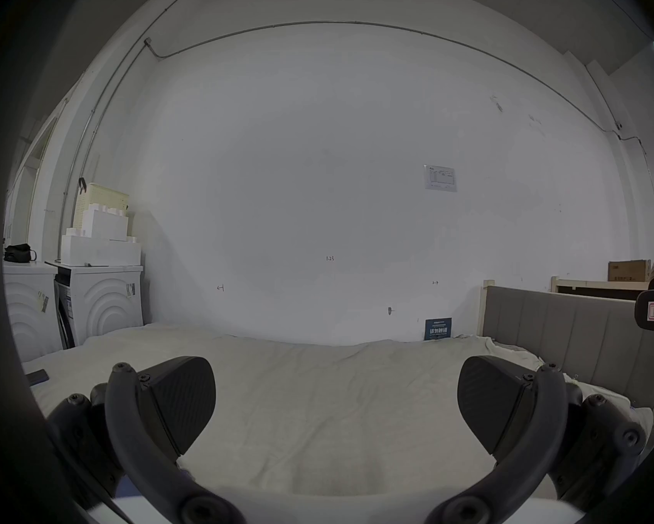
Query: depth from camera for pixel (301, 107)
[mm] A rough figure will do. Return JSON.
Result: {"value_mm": 1196}
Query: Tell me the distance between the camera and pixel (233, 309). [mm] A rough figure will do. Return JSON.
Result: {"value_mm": 1204}
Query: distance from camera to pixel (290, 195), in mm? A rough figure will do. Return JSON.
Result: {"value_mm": 1201}
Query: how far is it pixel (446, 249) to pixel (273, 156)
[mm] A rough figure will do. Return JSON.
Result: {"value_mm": 1183}
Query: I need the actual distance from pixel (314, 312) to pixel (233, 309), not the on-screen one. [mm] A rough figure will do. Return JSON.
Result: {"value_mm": 488}
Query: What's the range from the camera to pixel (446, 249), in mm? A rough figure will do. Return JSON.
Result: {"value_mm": 1169}
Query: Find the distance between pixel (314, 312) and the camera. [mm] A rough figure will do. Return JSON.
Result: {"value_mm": 1188}
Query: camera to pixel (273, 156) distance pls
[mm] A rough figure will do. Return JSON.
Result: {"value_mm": 1205}
